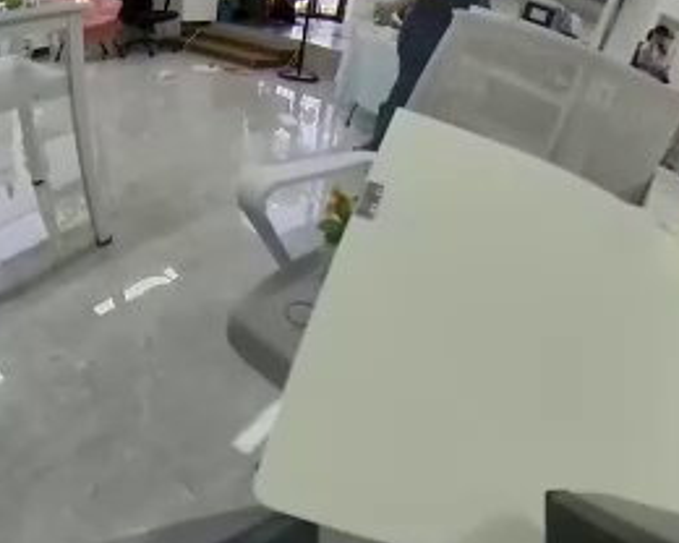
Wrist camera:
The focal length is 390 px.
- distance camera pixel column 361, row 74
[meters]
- ~2.45 m
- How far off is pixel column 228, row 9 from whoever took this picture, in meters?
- ~5.33 m
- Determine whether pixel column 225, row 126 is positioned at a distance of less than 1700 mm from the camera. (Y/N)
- N
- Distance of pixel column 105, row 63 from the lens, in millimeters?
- ~3862 mm
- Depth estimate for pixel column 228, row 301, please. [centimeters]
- ~123 cm
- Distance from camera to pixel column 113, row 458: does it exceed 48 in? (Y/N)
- N
